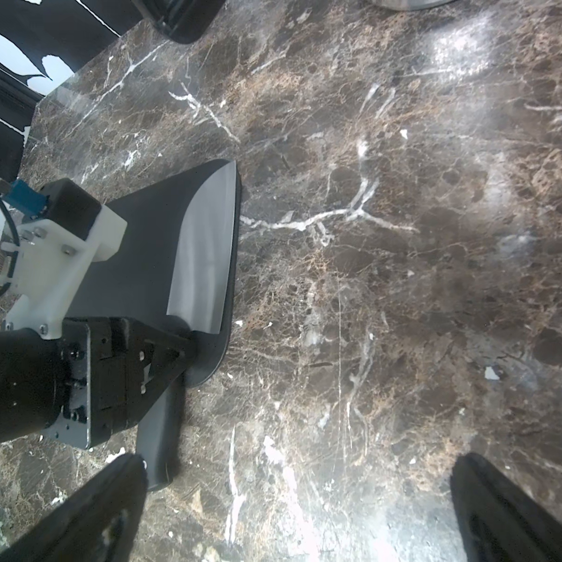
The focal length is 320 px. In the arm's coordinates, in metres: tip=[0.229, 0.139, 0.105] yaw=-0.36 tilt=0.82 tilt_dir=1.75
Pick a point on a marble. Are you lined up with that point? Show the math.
Marble: pixel (493, 274)
Spot straight below the gripper: (382, 414)
Error right in the picture ≈ 0.064 m
Error up in the picture ≈ 0.073 m
Picture right, in the arm's axes = (cos(yaw), sin(yaw)) = (cos(-0.36), sin(-0.36)) = (0.936, -0.352)
Picture up, in the arm's axes = (-sin(yaw), cos(yaw)) = (0.352, 0.936)
Move = error right × picture right + error up × picture up = 0.064 × (0.936, -0.352) + 0.073 × (0.352, 0.936) = (0.086, 0.046) m
Goal = tip + move = (0.229, 0.139) + (0.086, 0.046) = (0.315, 0.185) m
Length of the move = √(0.086² + 0.046²) = 0.098 m
Lined up (within 0.02 m)? 0.098 ≥ 0.02, so no
